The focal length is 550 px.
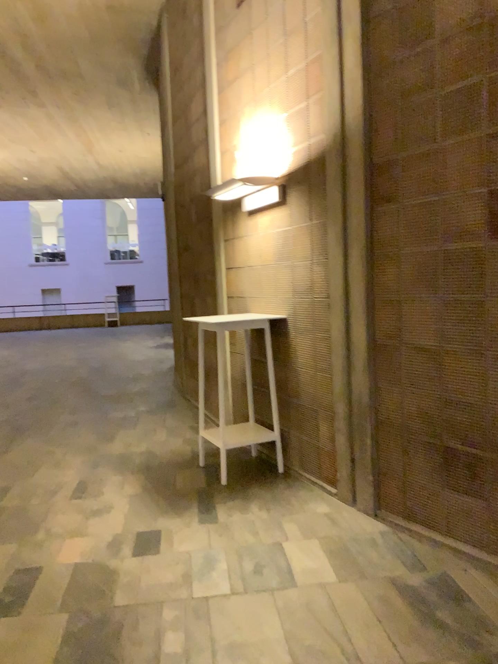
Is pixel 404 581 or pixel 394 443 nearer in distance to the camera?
pixel 404 581

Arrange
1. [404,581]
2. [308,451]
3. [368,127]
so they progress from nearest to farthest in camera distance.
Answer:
1. [404,581]
2. [368,127]
3. [308,451]

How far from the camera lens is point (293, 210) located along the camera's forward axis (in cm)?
381

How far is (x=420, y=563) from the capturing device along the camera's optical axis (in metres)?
2.73

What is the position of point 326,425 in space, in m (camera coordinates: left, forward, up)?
(-0.52, 3.61, -0.66)

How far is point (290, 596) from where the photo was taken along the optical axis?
8.17 feet

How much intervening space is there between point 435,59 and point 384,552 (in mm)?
2477

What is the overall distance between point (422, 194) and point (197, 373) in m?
2.23

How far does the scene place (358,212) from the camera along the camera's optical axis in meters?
3.19

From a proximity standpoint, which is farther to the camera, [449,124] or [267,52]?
[267,52]

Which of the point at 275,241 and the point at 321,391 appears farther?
the point at 275,241

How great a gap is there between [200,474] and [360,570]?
162cm

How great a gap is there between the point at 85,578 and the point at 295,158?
276cm

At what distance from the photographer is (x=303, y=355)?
12.5 feet

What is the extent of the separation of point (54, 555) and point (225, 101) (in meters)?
3.69

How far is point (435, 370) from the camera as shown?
2855mm

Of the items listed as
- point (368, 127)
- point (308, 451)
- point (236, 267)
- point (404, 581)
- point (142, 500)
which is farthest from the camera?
point (236, 267)

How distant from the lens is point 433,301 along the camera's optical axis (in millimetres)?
2830

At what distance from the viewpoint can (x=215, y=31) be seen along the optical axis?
4785mm

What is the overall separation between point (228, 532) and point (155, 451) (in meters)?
1.62

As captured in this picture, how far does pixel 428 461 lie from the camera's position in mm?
2945

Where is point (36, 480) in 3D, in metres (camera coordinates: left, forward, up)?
(1.57, 4.09, -1.15)

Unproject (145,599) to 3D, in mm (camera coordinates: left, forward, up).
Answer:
(469, 2525, -1253)
